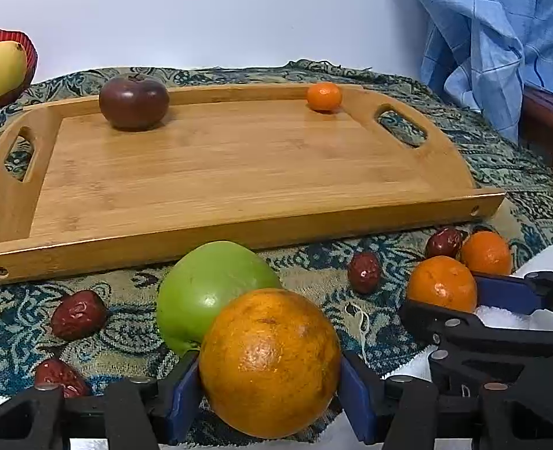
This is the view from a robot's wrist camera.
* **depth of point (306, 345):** 127 millimetres
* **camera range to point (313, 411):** 126 millimetres
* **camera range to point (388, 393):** 104 millimetres
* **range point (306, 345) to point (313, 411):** 22 millimetres
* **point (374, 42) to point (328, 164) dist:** 618 millimetres
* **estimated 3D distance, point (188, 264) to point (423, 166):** 242 millimetres
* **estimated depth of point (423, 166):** 354 millimetres
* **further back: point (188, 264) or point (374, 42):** point (374, 42)
